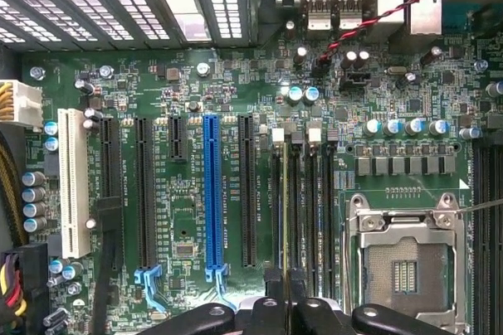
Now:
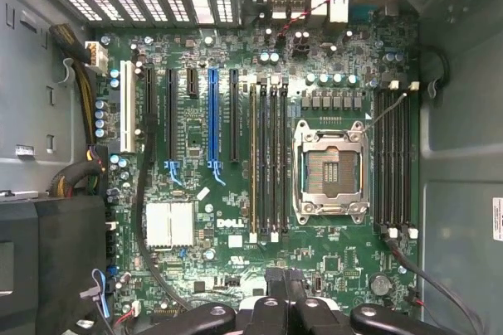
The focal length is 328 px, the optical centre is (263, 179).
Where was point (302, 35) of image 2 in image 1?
[358, 56]
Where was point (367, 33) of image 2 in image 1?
[460, 49]
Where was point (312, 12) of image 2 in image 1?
[381, 20]
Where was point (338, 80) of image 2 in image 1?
[417, 128]
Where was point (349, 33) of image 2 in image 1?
[436, 51]
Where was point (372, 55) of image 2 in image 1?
[469, 85]
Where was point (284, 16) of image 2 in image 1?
[328, 25]
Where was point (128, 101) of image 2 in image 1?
[72, 175]
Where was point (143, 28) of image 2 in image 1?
[97, 51]
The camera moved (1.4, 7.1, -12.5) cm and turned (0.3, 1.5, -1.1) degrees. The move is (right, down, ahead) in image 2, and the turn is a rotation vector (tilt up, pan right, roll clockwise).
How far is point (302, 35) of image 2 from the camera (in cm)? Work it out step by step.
Match in image 1: (358, 56)
Lens distortion: small
Without the rotation = (358, 56) rotated by (-0.3, -1.5, 1.1) degrees = (351, 61)
Parallax in x = 351 - 302 = 49 px
Pixels from centre = 351 - 263 = 88 px
Depth = (focal length * move right - pixels from centre * move ahead) / parallax = (328 * 1.4 - 88 * (-12.5)) / 49 = (459.2 - (-1100)) / 49 = 1559.2 / 49 = 31.8 cm
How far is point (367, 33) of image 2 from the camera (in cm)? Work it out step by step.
Match in image 1: (460, 49)
Lens distortion: small
Without the rotation = (460, 49) rotated by (-0.3, -1.5, 1.1) degrees = (450, 57)
Parallax in x = 450 - 367 = 83 px
Pixels from centre = 450 - 263 = 187 px
Depth = (focal length * move right - pixels from centre * move ahead) / parallax = (328 * 1.4 - 187 * (-12.5)) / 83 = (459.2 - (-2337.5)) / 83 = 2796.7 / 83 = 33.7 cm
